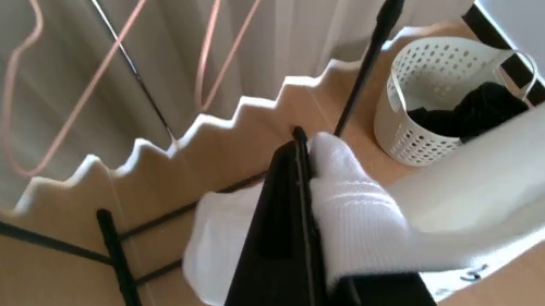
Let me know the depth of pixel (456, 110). 1138mm
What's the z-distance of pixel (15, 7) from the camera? 693mm
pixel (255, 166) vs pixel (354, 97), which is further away pixel (255, 166)
